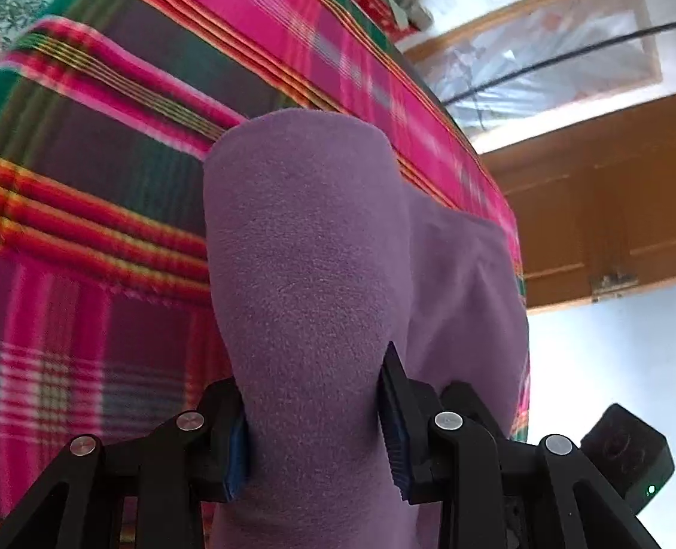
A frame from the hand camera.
**Give the depth of the purple cloth at pixel (308, 274) relative to the camera. (in inches) Number only.**
4.0

**Find the depth of the spot at (123, 83). (in inches) Number only.**
5.1

**In this picture, how far from the camera is the spot at (66, 313)? (in inches) Number only.**
4.1

